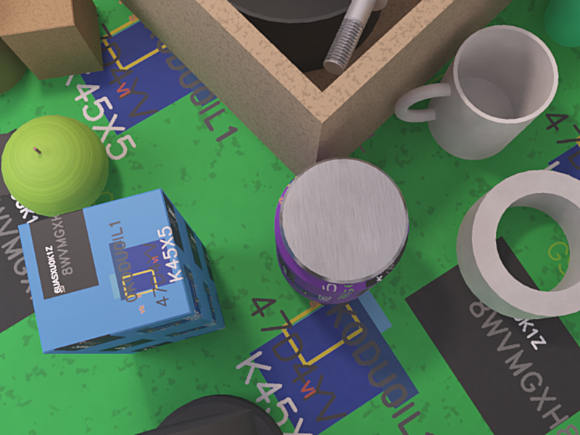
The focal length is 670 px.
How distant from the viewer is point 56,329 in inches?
13.43

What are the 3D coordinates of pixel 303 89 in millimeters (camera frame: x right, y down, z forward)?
(8, -76, 402)

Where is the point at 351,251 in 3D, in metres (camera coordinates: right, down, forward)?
(0.038, 0.021, 0.422)

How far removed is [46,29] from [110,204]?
0.716 ft

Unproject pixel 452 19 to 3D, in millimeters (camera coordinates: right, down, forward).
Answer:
(110, -134, 457)

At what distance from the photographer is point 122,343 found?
0.411m

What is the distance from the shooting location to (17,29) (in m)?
0.502

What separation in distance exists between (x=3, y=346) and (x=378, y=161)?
13.39 inches

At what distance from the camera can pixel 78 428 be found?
20.69 inches

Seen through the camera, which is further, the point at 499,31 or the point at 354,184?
the point at 499,31

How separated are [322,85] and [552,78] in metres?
0.187

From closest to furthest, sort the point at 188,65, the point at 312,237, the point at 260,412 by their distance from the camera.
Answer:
1. the point at 312,237
2. the point at 260,412
3. the point at 188,65

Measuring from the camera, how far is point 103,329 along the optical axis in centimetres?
34.1

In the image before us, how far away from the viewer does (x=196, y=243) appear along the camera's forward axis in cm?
47.5

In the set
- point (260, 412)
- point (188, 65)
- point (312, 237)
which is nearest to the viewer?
point (312, 237)

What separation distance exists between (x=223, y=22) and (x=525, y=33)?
0.754 feet

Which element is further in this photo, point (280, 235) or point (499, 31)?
point (499, 31)

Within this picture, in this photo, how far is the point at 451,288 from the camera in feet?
1.801

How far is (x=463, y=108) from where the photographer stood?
0.491 m

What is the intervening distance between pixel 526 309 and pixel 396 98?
188mm

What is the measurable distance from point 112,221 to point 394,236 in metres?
0.174

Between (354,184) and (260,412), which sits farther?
(260,412)

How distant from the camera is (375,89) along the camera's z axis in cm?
44.0
